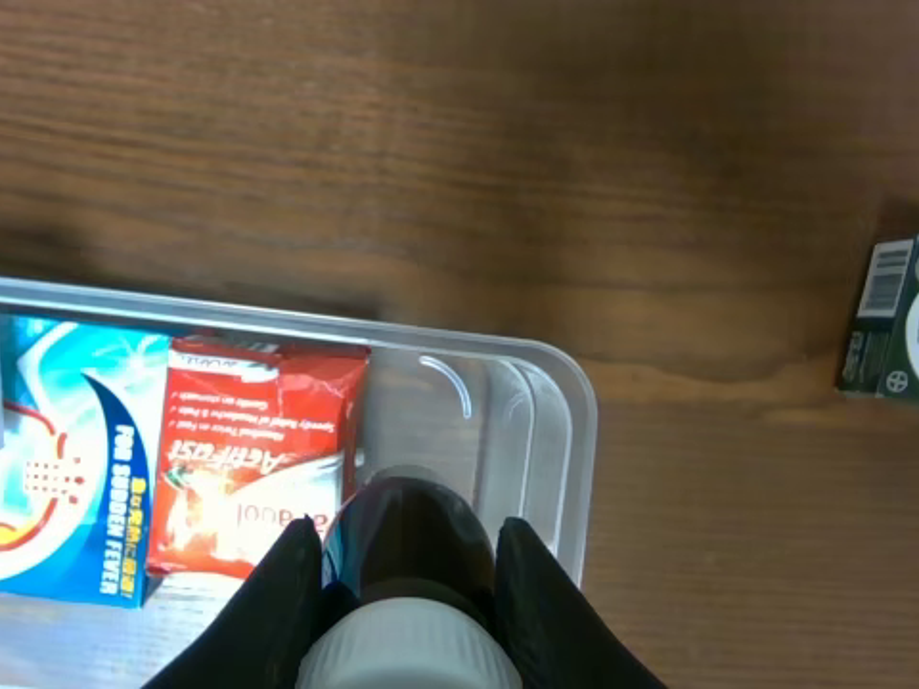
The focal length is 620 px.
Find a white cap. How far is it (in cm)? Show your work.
Position in the image: (406, 644)
Edges: (314, 643), (496, 643)
Size in the image = 496 - 314 = 182 px
True size ≈ 2.1 cm
Distance = focal length × true size / size in the image = 620 × 2.1 / 182 = 7.2 cm
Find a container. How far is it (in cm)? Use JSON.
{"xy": [479, 400], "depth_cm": 25.4}
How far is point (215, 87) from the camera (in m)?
0.244
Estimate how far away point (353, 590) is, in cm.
7.8
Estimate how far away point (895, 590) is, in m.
0.266
